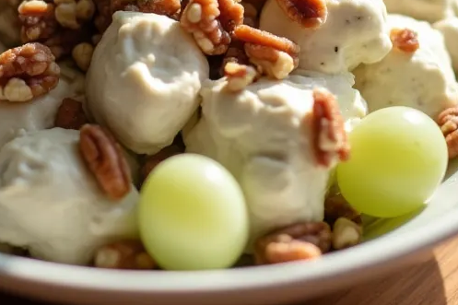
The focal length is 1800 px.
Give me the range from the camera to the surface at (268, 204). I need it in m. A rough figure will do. 0.36 metres.
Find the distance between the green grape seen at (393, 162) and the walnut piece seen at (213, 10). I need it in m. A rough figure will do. 0.05 metres.
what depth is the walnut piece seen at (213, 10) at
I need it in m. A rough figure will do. 0.38 metres.
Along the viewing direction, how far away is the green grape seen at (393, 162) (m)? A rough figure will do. 0.37 metres.
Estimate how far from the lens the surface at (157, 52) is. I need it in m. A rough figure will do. 0.38 metres.
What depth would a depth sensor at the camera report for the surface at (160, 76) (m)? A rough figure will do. 0.38 metres.
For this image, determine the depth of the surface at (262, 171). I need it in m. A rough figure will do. 0.37 metres.
